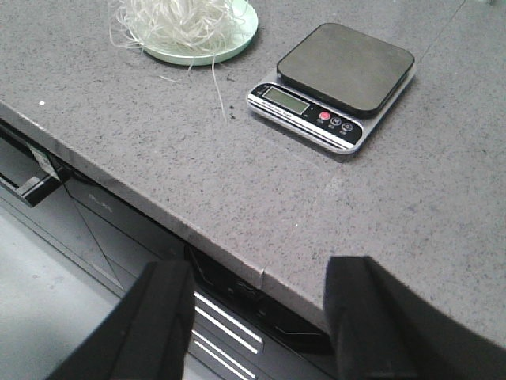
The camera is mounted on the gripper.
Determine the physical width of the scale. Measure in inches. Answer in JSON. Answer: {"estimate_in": 5.6}
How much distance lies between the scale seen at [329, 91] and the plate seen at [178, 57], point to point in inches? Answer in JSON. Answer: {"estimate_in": 7.9}
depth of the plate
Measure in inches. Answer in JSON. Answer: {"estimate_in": 20.0}
